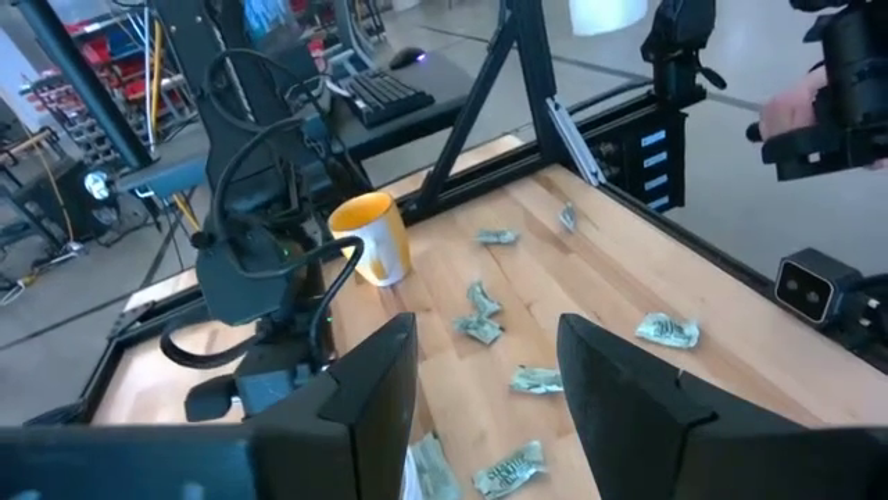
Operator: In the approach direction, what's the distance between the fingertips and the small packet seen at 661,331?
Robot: 25.8 centimeters
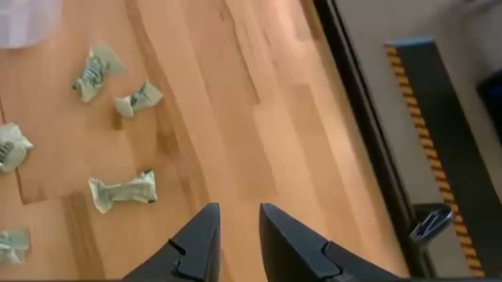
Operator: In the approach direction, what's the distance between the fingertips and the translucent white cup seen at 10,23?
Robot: 13.4 centimeters
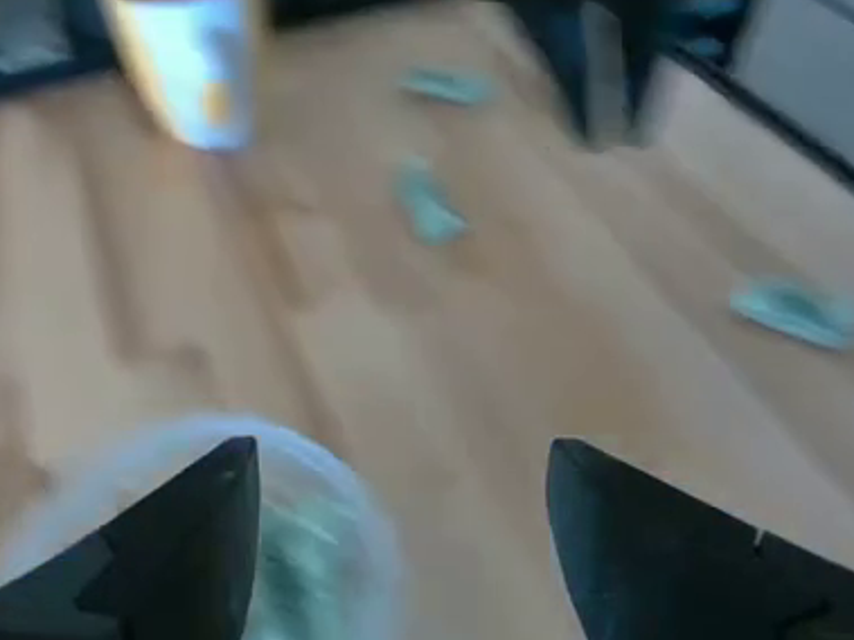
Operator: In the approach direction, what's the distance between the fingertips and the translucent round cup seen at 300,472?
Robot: 9.9 centimeters
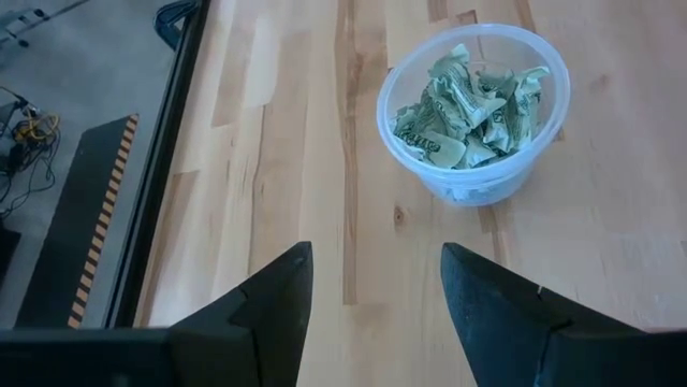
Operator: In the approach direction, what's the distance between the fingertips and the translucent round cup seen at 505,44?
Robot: 13.3 centimeters
